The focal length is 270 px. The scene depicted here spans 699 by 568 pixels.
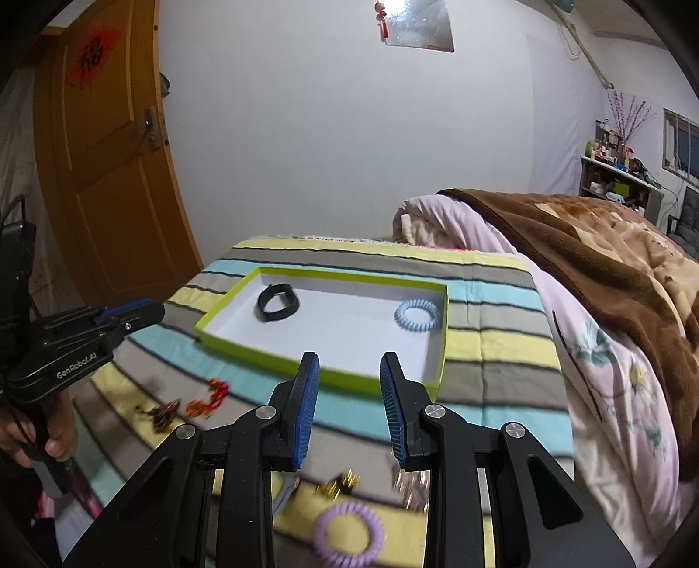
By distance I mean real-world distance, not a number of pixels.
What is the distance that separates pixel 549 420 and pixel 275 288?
1.226ft

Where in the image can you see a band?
(278,303)

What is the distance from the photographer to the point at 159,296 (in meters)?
1.127

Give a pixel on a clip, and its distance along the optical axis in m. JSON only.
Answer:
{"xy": [339, 483], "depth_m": 0.164}

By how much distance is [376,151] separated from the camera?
1216mm

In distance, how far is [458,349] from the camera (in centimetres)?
26.9

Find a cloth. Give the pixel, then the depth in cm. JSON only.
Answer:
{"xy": [494, 345], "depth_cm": 26.1}

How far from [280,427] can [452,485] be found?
0.174 feet

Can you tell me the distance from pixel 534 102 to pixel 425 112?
0.860 metres

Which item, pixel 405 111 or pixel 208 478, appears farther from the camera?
pixel 405 111

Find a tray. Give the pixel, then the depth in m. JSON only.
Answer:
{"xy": [245, 350], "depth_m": 0.262}

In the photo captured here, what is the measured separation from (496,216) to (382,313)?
0.455 meters

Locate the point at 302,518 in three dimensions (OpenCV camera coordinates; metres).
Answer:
(-0.033, 0.168, 0.146)

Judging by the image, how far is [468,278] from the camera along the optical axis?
1.220ft

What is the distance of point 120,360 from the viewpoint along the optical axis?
285 millimetres

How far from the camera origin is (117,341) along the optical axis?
0.128 m

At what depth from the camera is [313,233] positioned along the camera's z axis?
1.422 m

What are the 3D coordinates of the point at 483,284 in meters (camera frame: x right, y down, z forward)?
(0.197, -0.013, 0.354)

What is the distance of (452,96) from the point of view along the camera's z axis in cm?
107.0

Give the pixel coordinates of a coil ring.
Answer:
[418,316]

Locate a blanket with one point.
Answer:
(612, 271)

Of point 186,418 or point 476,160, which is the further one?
point 476,160
